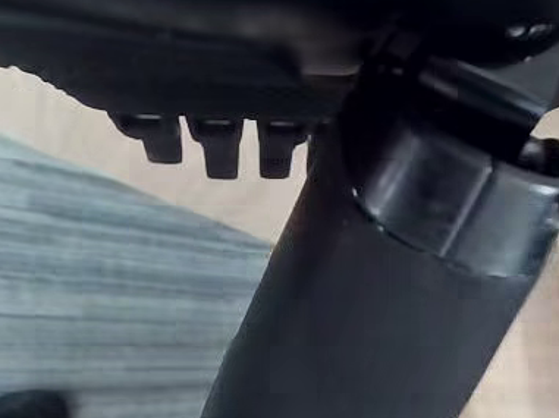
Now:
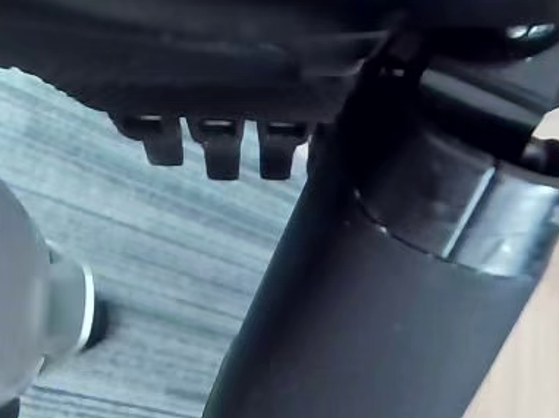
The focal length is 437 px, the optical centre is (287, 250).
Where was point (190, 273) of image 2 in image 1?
[131, 343]
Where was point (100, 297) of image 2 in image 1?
[53, 388]
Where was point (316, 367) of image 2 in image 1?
moved
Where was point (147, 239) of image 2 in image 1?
[85, 325]
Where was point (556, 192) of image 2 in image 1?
on the gripper
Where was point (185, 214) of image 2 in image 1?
[115, 292]
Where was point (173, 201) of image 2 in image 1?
[100, 283]
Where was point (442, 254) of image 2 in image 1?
moved
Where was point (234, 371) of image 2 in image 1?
on the gripper
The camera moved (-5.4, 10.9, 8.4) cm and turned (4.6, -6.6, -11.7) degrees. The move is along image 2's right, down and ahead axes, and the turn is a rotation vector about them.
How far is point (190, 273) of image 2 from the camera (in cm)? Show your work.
Same point in image 1: (131, 343)
Lens distortion: small
With the camera's turn undone = (131, 343) rotated by (-4.6, 6.6, 11.7) degrees = (165, 348)
Shift in y = 348 - 273 = 75 px
Pixels from centre = 348 - 250 = 98 px
Depth = (focal length · move down - pixels from centre · move ahead) / shift = (437 · 10.9 - 98 · 8.4) / 75 = (4763.3 - 823.2) / 75 = 3940.1 / 75 = 52.5 cm
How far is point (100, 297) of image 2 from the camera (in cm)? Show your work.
Same point in image 1: (53, 388)
Lens distortion: small
With the camera's turn undone = (53, 388) rotated by (-4.6, 6.6, 11.7) degrees = (84, 374)
Shift in y = 374 - 297 = 77 px
Pixels from centre = 374 - 250 = 124 px
Depth = (focal length · move down - pixels from centre · move ahead) / shift = (437 · 10.9 - 124 · 8.4) / 77 = (4763.3 - 1041.6) / 77 = 3721.7 / 77 = 48.3 cm
